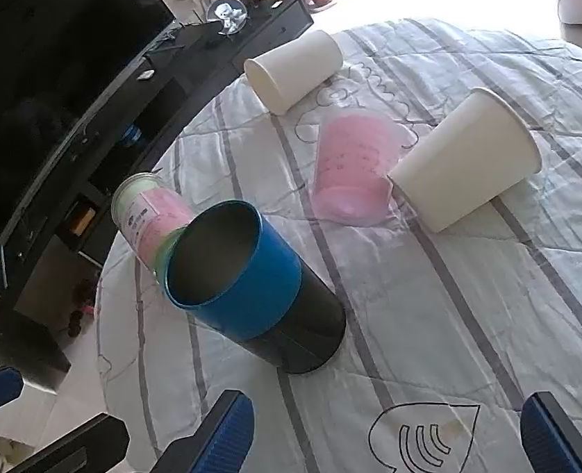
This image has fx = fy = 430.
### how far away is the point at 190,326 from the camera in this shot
1 foot

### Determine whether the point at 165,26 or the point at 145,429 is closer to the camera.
The point at 145,429

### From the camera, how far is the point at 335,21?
7 feet

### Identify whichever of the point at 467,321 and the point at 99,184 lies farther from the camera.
The point at 99,184

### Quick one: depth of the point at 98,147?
5 feet

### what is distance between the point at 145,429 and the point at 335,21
7 feet

